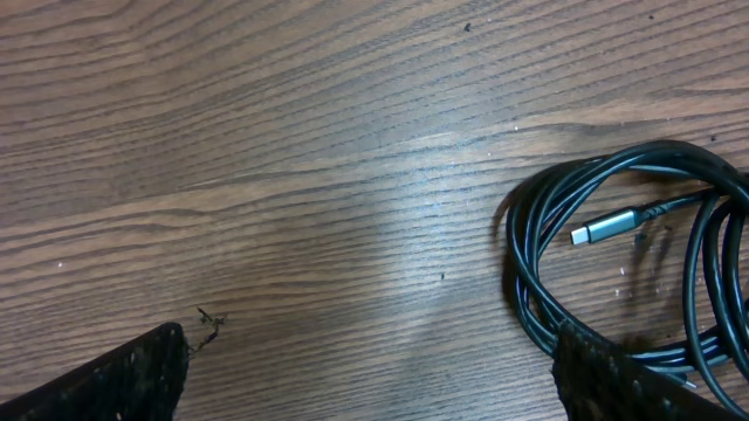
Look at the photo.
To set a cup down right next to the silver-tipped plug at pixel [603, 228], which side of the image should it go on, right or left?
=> right
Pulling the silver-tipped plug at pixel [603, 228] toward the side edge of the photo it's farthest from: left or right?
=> left
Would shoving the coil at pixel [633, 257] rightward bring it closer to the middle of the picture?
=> no
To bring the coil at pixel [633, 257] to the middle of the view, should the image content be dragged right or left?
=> left
